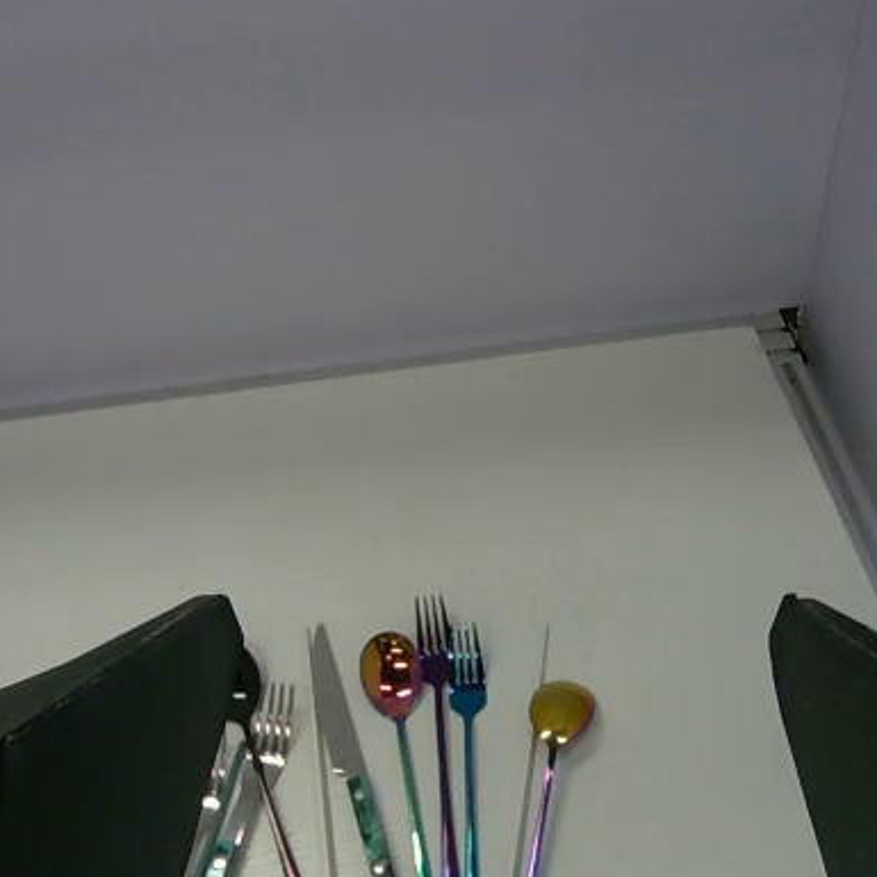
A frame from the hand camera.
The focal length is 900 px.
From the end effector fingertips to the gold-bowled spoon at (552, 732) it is 40 cm.
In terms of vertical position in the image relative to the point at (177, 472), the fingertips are further down.
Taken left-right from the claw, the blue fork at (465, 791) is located 2 cm to the left.
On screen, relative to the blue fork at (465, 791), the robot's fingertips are higher.
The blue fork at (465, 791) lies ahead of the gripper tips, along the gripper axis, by 13 cm.
